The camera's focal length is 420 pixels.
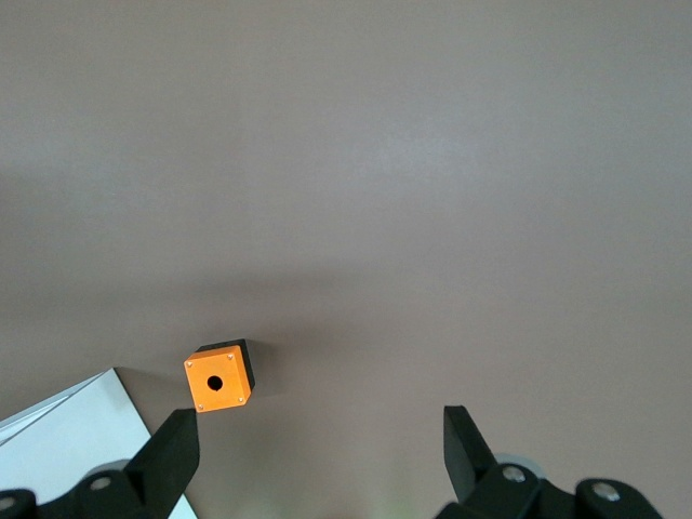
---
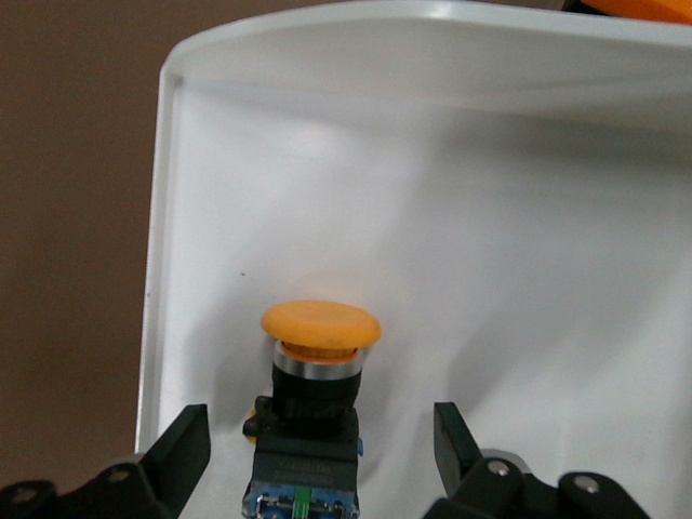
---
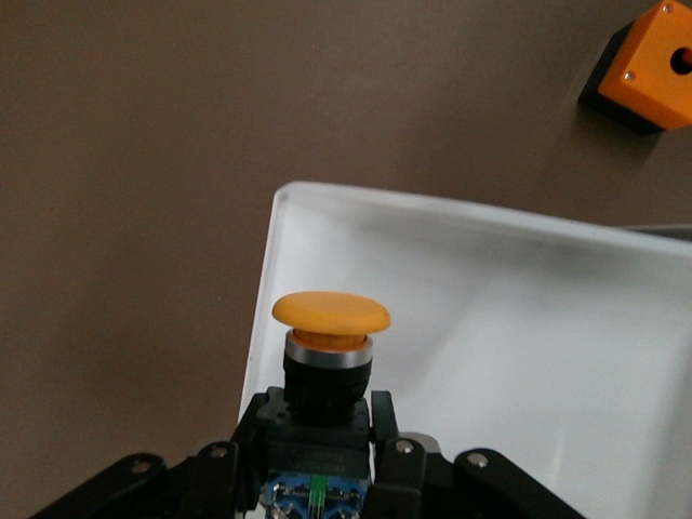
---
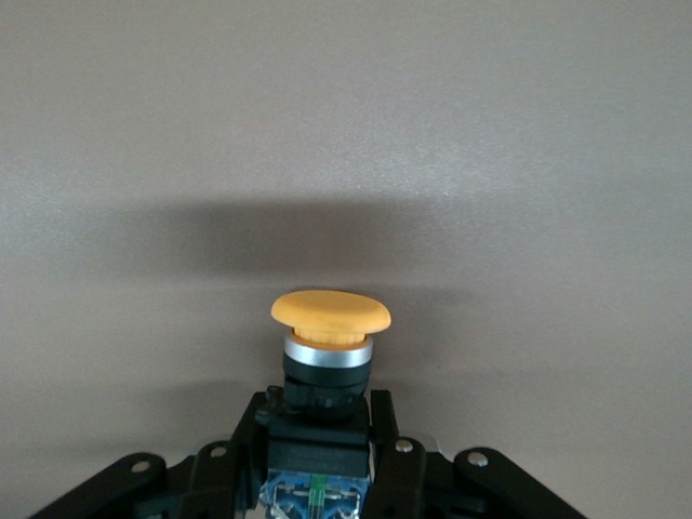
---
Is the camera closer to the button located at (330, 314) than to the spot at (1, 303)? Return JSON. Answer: {"answer": true}
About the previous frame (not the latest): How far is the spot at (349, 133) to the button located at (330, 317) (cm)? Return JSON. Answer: {"answer_cm": 30.1}
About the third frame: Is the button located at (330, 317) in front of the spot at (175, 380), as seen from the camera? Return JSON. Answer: {"answer": true}
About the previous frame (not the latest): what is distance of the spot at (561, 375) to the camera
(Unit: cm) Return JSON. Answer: {"answer_cm": 20.4}
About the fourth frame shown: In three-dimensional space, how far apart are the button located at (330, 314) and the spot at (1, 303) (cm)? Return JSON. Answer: {"answer_cm": 13.7}
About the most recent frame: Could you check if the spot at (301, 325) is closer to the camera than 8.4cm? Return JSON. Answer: {"answer": false}
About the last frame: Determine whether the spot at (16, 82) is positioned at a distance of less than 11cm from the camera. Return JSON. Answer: {"answer": false}
